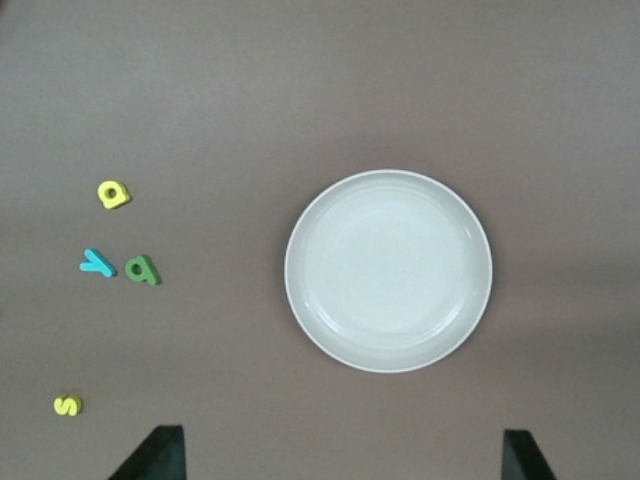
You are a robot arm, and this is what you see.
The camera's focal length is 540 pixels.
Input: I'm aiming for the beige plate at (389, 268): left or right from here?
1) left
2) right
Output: 2
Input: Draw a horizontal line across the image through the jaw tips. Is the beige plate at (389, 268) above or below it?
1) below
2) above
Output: 2
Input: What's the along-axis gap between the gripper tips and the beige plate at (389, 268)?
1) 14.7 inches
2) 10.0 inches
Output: 1
